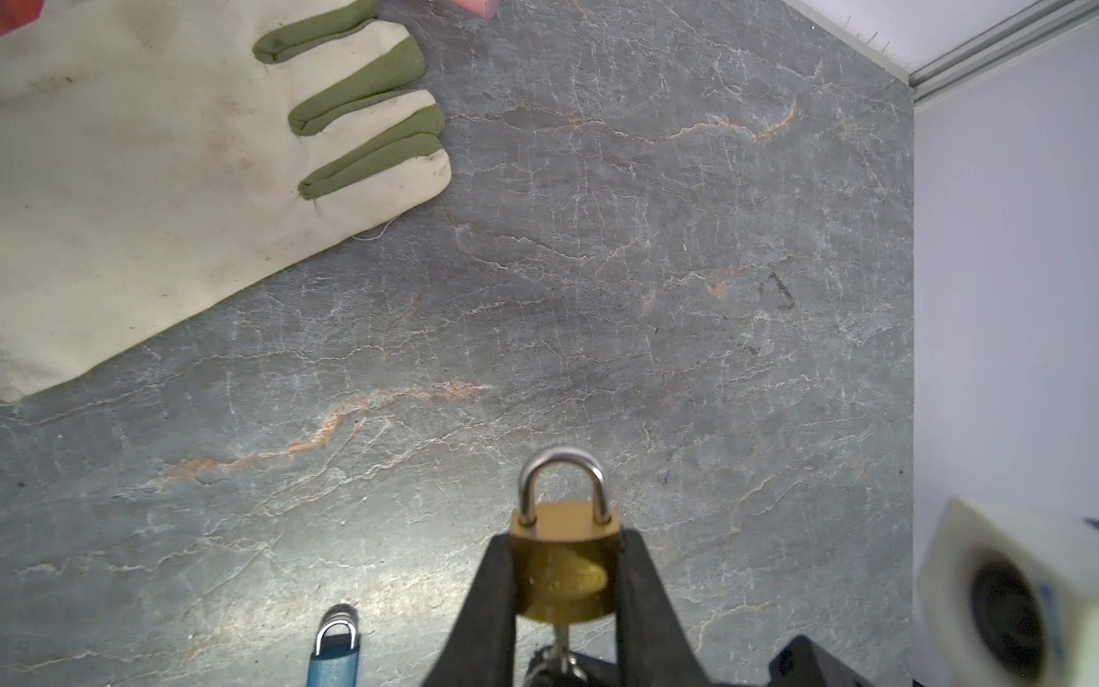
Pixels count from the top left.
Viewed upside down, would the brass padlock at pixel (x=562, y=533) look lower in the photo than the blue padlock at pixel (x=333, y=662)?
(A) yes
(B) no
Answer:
(A) yes
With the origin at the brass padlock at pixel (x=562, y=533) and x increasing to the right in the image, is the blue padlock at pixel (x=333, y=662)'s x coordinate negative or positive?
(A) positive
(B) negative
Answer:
(B) negative
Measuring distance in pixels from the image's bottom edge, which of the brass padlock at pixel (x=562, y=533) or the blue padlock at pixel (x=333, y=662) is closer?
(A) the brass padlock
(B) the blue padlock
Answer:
(B) the blue padlock
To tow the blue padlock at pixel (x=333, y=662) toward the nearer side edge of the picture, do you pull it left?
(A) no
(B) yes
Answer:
(B) yes
